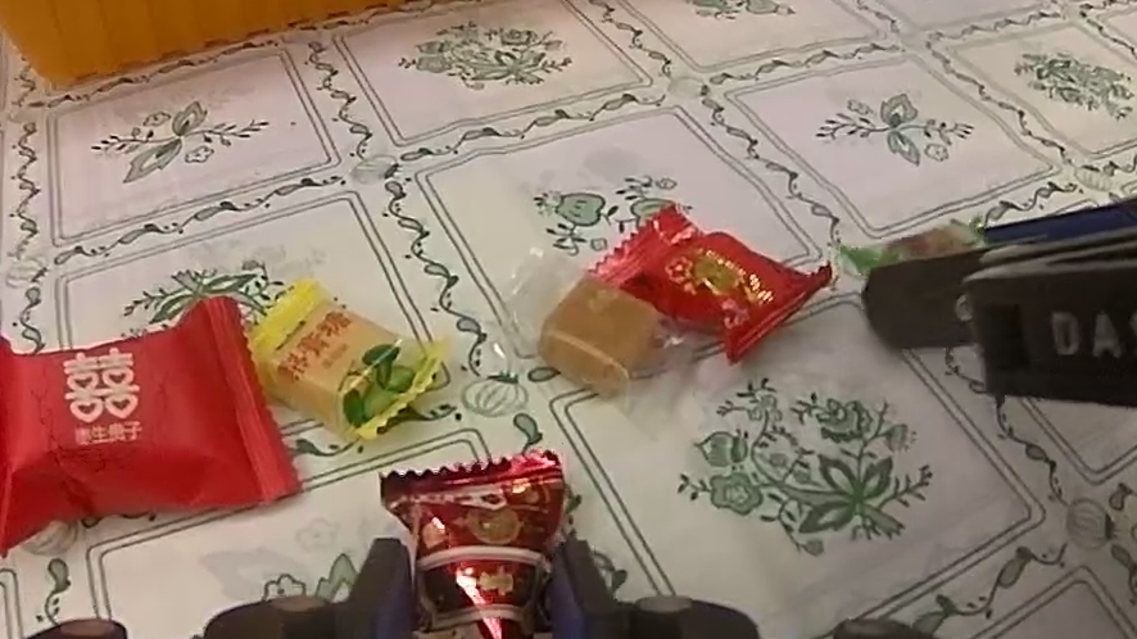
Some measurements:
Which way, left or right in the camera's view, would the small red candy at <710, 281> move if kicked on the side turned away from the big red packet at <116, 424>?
Left.
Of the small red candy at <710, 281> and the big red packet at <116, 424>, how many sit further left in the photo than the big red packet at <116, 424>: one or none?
None.
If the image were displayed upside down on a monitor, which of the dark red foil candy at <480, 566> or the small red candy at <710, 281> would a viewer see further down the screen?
The small red candy.
